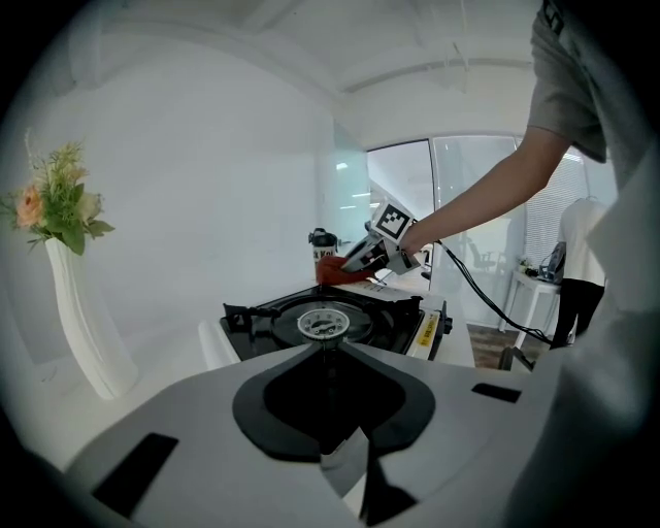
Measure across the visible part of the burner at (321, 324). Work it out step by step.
True size ~ 6.5 cm
Edge pixels: (297, 327), (348, 321)
Size in pixels = sqrt((348 - 297)**2 + (327 - 321)**2) = 51 px
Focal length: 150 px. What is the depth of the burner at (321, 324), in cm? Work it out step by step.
Distance from the camera = focal length * true size / size in pixels = 150 * 6.5 / 51 = 19.1 cm
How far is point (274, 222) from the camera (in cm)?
102.2
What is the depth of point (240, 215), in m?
0.834
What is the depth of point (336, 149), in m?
1.434
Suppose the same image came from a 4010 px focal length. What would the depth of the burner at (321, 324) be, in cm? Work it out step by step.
Distance from the camera = focal length * true size / size in pixels = 4010 * 6.5 / 51 = 511.1 cm
